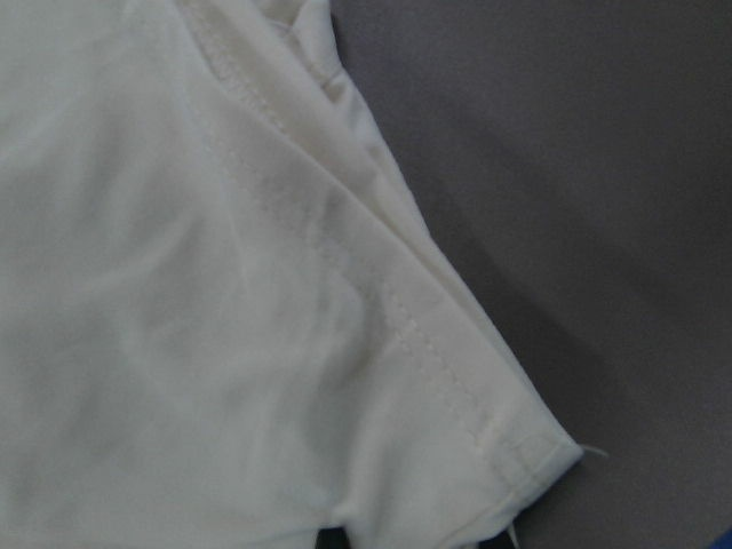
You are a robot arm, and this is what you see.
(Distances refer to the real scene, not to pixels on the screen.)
What distance is there between the point at (629, 241) and the point at (271, 223)?
About 97 mm

If you measured straight from the point at (36, 117) to the point at (261, 469) with a ruler, what would you get?
About 116 mm

Guess how far the point at (629, 241) is from the lens.
About 143 mm

how far is it the point at (74, 493) to the point at (524, 55)
About 175 mm

What depth does the camera see the point at (261, 469) at?
About 144 mm

What depth would a depth sensor at the camera report for the point at (524, 55)?
About 143 mm

The point at (36, 117) — depth?
About 147 mm

